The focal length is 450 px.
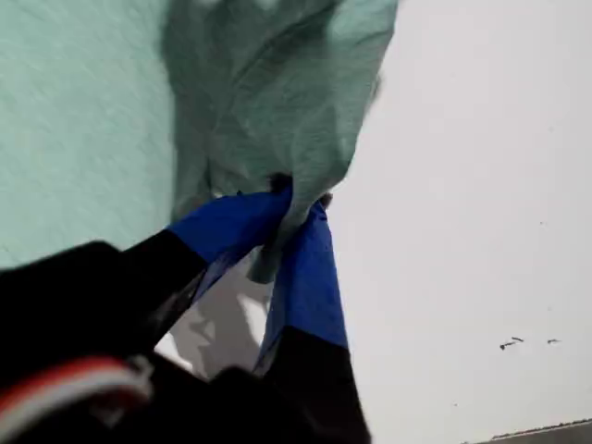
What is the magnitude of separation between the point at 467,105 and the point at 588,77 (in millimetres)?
38

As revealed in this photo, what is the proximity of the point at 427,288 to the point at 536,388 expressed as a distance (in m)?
0.067

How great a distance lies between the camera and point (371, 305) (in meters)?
0.198

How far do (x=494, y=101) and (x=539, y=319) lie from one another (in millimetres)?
91

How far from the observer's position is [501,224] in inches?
6.87

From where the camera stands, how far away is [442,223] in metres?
0.178

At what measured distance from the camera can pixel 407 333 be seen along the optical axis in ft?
0.657

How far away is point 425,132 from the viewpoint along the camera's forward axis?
0.168 meters

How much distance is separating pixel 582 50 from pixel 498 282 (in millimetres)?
88

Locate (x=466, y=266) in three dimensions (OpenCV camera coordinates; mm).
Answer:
(70, 18, 183)

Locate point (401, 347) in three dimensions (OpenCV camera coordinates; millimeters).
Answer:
(49, 56, 204)

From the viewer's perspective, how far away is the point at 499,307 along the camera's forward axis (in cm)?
18.7

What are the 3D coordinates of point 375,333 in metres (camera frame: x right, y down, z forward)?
(0.037, 0.050, 0.203)

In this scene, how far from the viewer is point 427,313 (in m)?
0.194

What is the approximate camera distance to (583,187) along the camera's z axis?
16.5 cm

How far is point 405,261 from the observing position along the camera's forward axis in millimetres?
187
